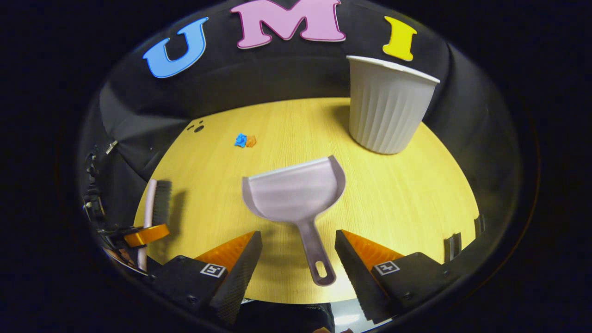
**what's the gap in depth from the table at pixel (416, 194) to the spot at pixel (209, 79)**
around 6.2 inches

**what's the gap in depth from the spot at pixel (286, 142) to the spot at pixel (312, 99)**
around 6.4 inches

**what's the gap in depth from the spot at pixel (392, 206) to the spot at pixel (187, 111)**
around 11.2 inches

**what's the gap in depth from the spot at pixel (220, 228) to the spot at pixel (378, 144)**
around 1.9 inches

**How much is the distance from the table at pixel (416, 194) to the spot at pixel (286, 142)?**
around 14.2 inches

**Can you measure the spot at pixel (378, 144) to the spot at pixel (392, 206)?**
around 6.3 inches

